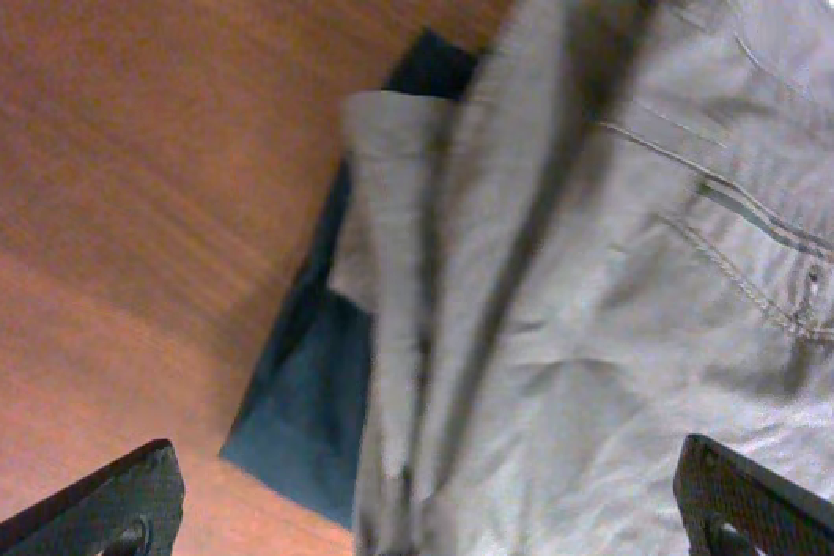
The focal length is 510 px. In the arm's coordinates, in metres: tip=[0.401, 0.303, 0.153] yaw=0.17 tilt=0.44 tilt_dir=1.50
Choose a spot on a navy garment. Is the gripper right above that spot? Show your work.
Navy garment: pixel (313, 400)
Going straight down, the gripper lands at: (397, 344)
Error right in the image ~ -0.039 m
Error up in the image ~ -0.026 m
Image right, in the arm's axes = (cos(yaw), sin(yaw)) = (cos(0.17), sin(0.17)) = (0.986, 0.169)
Image up, in the arm's axes = (-sin(yaw), cos(yaw)) = (-0.169, 0.986)
Move = error right * image right + error up * image up = -0.039 * (0.986, 0.169) + (-0.026) * (-0.169, 0.986) = (-0.034, -0.032) m
Goal = tip + move = (0.401, 0.303) + (-0.034, -0.032) = (0.367, 0.271) m
Length of the move = sqrt((-0.034)**2 + (-0.032)**2) = 0.047 m
Lined up (within 0.02 m)? 0.047 >= 0.02, so no
